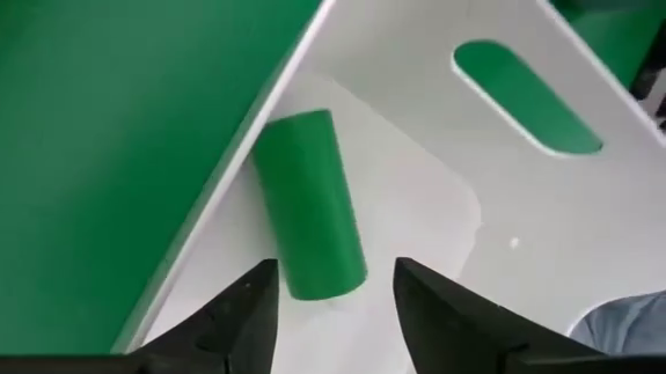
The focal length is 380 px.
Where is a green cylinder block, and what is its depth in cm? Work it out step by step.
Location: (310, 203)
Edges: (287, 116), (329, 297)
Apparent size = √((329 − 287)² + (297 − 116)²) = 186 px
True size ≈ 6.7 cm
Distance = focal length × true size ÷ apparent size = 380 × 6.7 ÷ 186 = 13.7 cm
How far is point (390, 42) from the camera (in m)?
0.12
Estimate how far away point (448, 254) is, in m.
0.20
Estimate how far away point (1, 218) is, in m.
0.12
